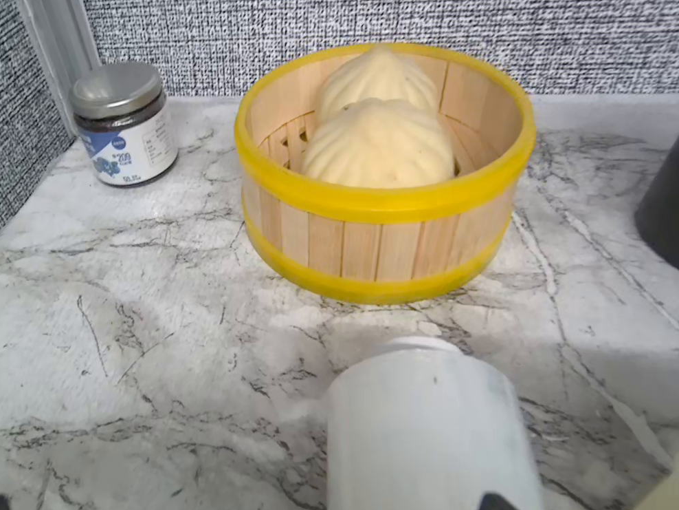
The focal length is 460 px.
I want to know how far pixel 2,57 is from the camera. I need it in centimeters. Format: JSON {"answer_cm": 32.9}
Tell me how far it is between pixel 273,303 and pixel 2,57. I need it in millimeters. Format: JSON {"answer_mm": 309}
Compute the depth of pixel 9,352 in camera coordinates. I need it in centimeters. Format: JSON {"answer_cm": 21.6}
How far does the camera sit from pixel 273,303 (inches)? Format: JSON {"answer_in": 10.0}
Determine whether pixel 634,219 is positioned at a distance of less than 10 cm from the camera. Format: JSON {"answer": false}
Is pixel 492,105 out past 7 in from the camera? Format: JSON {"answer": true}
